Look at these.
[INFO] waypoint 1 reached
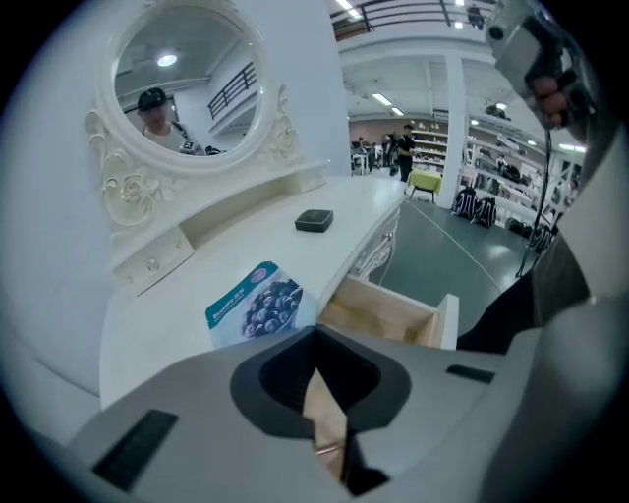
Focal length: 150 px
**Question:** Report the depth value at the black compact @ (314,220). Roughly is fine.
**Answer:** Around 282 mm.

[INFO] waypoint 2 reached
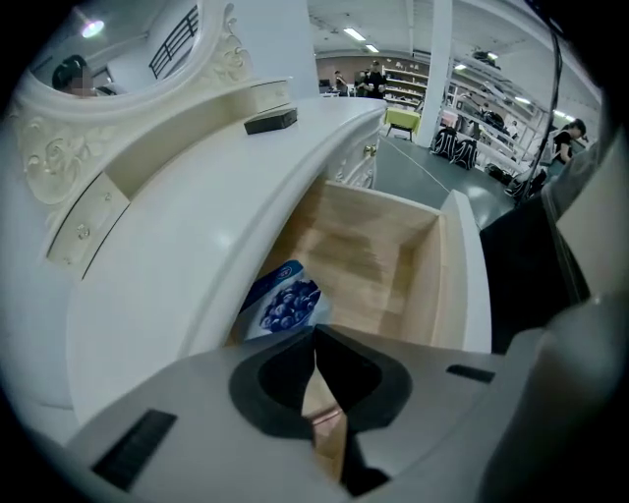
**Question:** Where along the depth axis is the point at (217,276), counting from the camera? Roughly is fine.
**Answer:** Around 63 mm.

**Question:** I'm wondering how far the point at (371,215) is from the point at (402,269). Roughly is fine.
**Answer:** Around 88 mm.

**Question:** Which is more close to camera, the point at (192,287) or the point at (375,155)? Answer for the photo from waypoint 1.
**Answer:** The point at (192,287).

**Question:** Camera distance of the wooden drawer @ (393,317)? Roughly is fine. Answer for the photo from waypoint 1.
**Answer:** Around 238 mm.

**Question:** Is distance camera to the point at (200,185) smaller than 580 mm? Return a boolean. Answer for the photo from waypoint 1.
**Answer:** True

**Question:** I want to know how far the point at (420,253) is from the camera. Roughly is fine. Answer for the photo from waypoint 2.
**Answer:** Around 178 mm.

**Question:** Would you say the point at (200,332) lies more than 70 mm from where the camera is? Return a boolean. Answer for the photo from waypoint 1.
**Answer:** True

